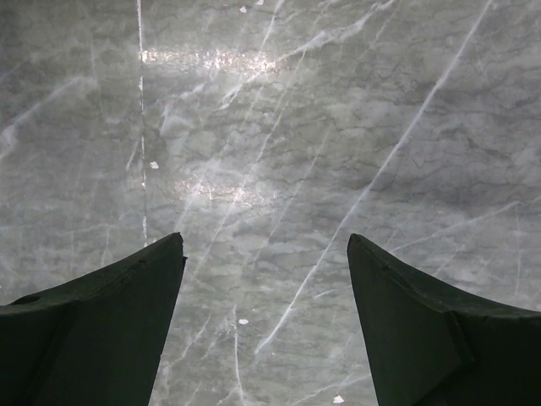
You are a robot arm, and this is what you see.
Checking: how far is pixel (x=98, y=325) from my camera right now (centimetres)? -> 8.0 cm
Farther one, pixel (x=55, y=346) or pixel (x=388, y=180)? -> pixel (x=388, y=180)
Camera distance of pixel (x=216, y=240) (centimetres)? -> 25.3 cm
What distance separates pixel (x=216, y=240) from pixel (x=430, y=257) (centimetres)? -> 15.5 cm
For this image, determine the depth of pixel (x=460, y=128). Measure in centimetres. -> 20.2 cm
